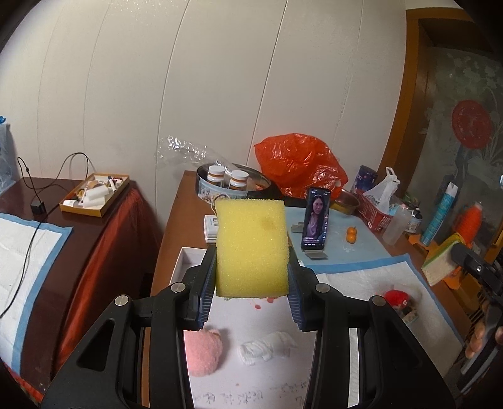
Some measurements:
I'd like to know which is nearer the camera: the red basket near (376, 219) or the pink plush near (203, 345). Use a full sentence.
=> Checking the red basket near (376, 219) against the pink plush near (203, 345), the one with less depth is the pink plush.
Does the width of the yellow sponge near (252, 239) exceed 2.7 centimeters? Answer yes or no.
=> yes
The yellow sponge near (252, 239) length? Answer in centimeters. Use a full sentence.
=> In real life, the yellow sponge near (252, 239) is about 6 centimeters long.
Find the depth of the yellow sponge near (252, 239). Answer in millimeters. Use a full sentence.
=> The distance from the camera to the yellow sponge near (252, 239) is 104 millimeters.
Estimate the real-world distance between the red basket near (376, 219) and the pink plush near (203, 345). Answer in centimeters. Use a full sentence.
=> The straight-line distance between the red basket near (376, 219) and the pink plush near (203, 345) is 73 centimeters.
